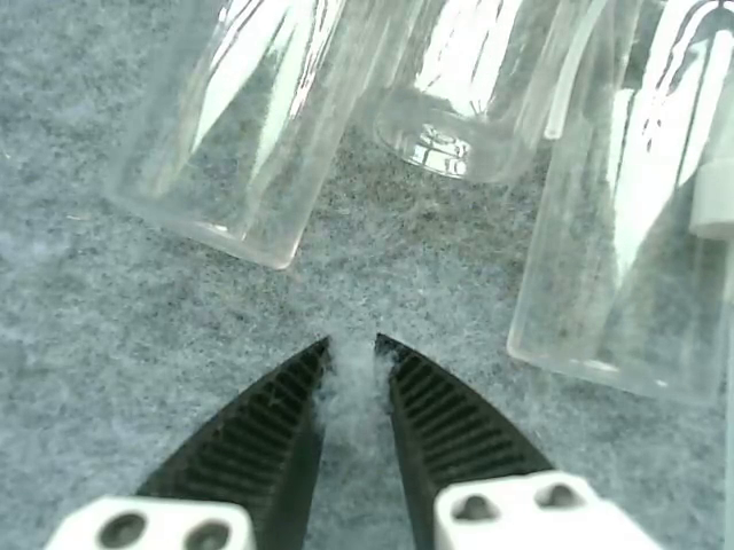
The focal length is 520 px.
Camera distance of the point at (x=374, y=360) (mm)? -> I'd estimate 133 mm.
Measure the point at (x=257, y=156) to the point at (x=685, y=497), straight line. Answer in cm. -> It's about 14.1 cm.
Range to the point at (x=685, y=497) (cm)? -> About 13.1 cm from the camera.
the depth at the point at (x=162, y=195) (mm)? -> About 136 mm.
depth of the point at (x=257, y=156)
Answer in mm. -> About 136 mm from the camera.
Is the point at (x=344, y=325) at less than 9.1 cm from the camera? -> No
